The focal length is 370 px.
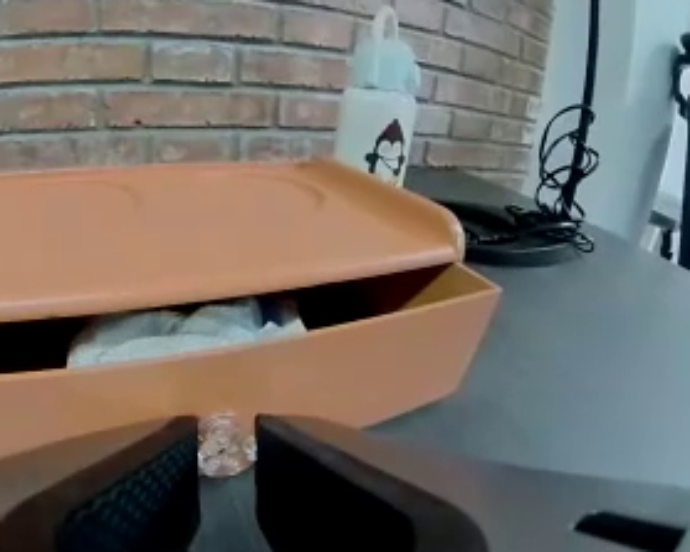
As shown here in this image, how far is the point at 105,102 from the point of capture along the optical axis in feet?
1.224

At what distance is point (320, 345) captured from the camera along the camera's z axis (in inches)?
5.06

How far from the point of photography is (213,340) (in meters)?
0.131

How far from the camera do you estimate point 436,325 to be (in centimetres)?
15.3

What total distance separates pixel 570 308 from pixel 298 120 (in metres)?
0.434

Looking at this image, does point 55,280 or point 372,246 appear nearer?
point 55,280

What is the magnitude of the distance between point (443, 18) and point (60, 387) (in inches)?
29.86

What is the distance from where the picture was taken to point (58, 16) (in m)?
0.290

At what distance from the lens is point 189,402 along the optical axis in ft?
0.361

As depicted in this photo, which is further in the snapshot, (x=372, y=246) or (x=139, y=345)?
(x=372, y=246)

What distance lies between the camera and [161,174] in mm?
200

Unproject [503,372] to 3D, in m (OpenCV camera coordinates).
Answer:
(0.094, 0.057, 0.222)

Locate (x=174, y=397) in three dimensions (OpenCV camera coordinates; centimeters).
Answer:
(-5.1, 4.0, 10.7)

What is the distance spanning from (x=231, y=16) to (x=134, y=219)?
42.1 centimetres

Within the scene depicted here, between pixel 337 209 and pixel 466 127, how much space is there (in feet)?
2.165

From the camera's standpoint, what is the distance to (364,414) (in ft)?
0.511

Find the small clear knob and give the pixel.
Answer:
[226,446]

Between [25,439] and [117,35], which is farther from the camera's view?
[117,35]
